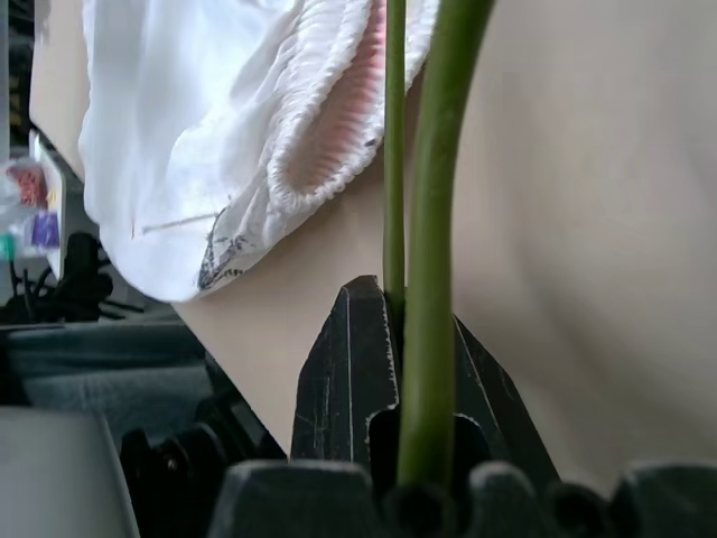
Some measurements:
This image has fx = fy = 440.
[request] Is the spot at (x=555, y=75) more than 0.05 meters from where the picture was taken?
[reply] yep
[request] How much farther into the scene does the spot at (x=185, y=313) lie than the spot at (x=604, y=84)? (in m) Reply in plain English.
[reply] The additional distance from the camera to the spot at (x=185, y=313), beyond the spot at (x=604, y=84), is 0.146 meters.
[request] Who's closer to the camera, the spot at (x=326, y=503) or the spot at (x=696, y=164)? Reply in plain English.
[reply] Looking at the spot at (x=326, y=503) and the spot at (x=696, y=164), the camera sits closer to the spot at (x=326, y=503).
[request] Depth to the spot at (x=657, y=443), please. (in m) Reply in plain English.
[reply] The distance from the camera to the spot at (x=657, y=443) comes out to 0.089 meters.
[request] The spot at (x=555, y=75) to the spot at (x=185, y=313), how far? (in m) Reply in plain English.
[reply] The spot at (x=555, y=75) and the spot at (x=185, y=313) sit about 0.207 meters from each other.
